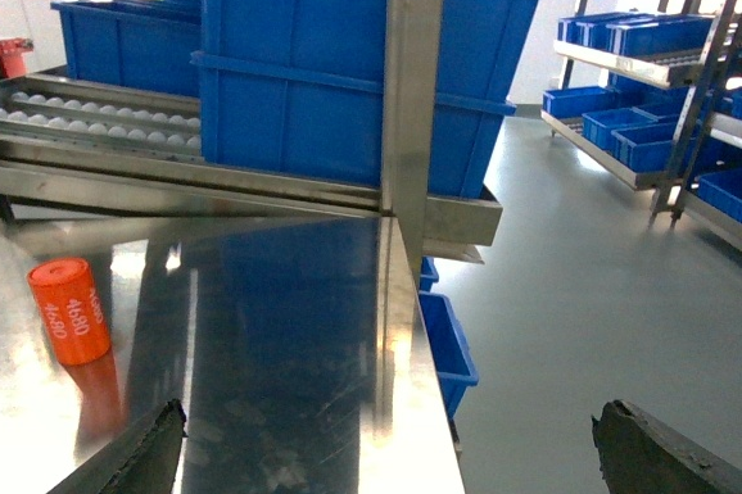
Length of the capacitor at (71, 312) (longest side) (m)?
0.093 metres
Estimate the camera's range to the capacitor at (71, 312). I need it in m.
0.421 metres
